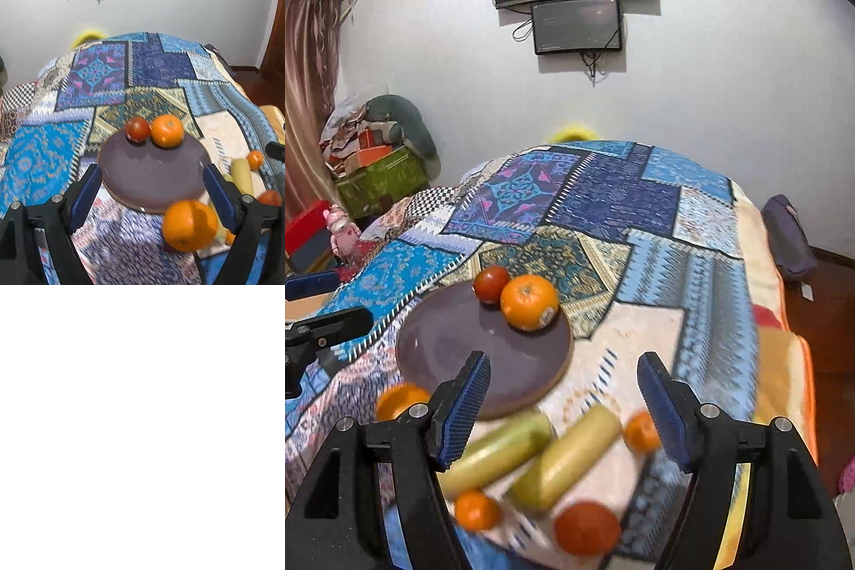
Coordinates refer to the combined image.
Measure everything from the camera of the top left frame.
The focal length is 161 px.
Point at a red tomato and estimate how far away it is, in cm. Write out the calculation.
Location: (137, 128)
Opposite edges: (135, 117), (139, 143)
Span in pixels = sqrt((139 - 135)**2 + (143 - 117)**2) = 26 px
Actual span ~ 5.0 cm
Distance = focal length * actual span / span in pixels = 161 * 5.0 / 26 = 31.0 cm
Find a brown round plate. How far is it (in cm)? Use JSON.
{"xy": [152, 177], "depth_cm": 25.0}
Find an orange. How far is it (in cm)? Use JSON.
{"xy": [168, 131], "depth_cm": 28.3}
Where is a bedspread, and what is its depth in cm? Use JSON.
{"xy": [106, 80], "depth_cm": 43.4}
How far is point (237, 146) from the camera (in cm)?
29.8
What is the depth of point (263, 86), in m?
1.734
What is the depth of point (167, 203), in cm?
20.4
